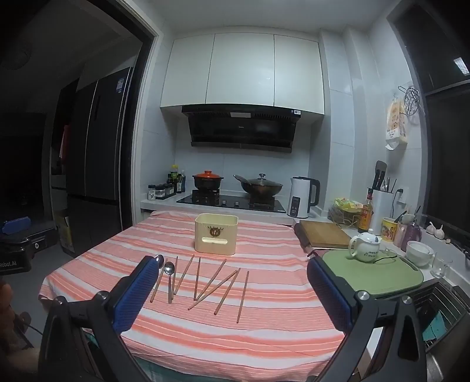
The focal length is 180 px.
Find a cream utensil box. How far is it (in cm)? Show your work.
Pixel: (214, 230)
Opposite edges: (194, 232), (236, 235)
Span in pixels = sqrt((236 - 194)^2 + (235 - 232)^2) = 42 px
True span ≈ 15.9 cm
Depth = focal length * true span / span in pixels = 180 * 15.9 / 42 = 68.1 cm
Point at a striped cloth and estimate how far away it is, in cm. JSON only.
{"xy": [284, 337], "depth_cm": 29.8}
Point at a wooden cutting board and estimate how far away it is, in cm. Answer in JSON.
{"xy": [327, 235], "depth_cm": 71.2}
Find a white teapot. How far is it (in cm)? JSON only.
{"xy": [366, 248], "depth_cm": 46.0}
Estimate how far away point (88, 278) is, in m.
0.387
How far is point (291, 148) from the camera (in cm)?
144.4
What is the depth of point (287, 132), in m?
1.349
